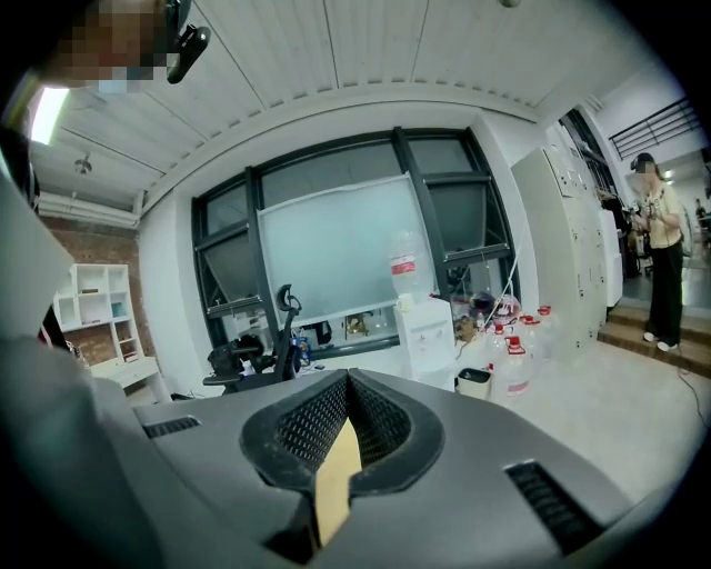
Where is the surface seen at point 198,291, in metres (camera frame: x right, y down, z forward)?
(-1.768, 0.059, 1.507)

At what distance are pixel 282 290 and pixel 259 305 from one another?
2.097 feet

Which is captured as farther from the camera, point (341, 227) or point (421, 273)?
point (341, 227)

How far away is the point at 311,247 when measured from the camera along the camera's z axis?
1541 millimetres

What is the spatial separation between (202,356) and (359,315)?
1784mm

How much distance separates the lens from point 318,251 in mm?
1543

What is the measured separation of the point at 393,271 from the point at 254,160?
1812 mm

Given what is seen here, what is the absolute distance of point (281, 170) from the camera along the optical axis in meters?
1.563

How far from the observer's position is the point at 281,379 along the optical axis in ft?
2.969

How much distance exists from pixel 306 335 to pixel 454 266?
159.0 centimetres

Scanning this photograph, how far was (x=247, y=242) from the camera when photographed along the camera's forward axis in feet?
5.139

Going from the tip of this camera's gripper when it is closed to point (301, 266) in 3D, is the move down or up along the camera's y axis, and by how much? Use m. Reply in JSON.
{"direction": "up", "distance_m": 0.248}

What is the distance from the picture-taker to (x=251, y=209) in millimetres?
1429

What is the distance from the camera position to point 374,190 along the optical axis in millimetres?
1478

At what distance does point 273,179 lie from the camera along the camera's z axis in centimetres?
157.8

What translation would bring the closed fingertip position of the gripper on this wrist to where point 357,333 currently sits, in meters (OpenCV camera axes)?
(0.038, 0.429, 1.561)

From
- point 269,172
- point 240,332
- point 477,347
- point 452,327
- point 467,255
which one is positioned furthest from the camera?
point 240,332

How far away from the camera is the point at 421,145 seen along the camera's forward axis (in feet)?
4.836

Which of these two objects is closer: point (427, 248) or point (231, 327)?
point (427, 248)

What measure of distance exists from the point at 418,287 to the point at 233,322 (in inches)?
78.17

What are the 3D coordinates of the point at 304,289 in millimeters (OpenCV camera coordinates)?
(-472, 29, 1578)

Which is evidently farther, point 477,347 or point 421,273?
point 477,347

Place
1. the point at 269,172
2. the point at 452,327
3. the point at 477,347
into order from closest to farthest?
the point at 452,327 < the point at 477,347 < the point at 269,172

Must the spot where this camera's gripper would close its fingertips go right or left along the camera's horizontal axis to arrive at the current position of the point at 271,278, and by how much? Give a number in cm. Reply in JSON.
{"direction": "left", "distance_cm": 81.0}

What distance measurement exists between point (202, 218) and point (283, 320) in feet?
5.539

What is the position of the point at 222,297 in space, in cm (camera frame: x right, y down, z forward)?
(-162.8, 13.3, 177.7)

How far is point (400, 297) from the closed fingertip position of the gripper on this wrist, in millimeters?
888
